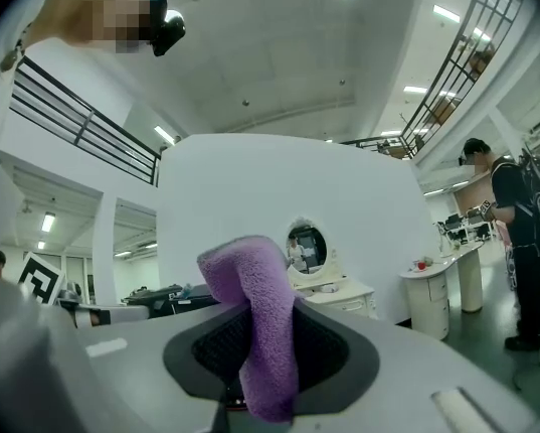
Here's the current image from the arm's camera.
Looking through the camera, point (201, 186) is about 223.6 centimetres away.
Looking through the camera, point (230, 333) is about 7.1 centimetres away.
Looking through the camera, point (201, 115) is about 423.8 centimetres away.
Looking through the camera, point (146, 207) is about 224.9 centimetres away.
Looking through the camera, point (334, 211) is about 170.4 centimetres away.
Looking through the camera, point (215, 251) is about 10.9 centimetres away.
